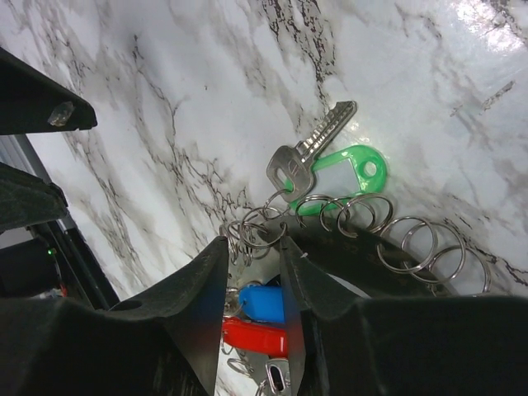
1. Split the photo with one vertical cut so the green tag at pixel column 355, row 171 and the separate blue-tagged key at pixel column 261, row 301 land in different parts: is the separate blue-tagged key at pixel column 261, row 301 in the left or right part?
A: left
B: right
A
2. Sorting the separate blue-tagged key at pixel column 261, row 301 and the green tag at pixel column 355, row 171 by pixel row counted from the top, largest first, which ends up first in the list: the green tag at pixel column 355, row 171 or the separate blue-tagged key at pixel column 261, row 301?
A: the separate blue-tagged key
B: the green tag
A
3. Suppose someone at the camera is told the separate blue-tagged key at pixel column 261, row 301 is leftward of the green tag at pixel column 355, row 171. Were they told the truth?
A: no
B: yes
B
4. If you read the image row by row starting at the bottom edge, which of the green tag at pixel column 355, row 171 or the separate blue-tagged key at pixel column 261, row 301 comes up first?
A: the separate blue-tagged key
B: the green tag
A
